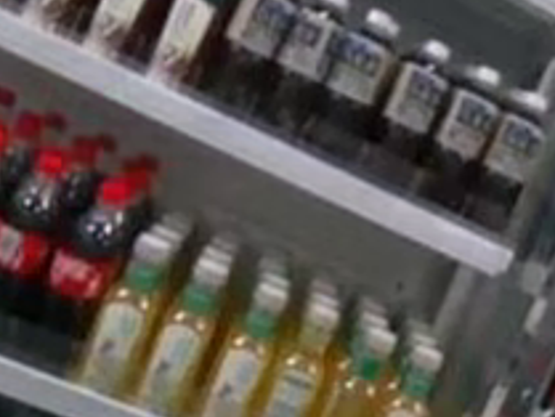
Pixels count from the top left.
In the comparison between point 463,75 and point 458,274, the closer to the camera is point 463,75.
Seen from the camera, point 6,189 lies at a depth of 43.1 in.
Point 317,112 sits 44.2 in from the camera.
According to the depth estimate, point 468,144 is 43.9 in from the camera.
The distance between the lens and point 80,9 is 43.6 in.
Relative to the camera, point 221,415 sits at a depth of 43.0 in.
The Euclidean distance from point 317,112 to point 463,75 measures 7.6 in.
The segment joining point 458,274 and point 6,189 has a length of 26.6 in.
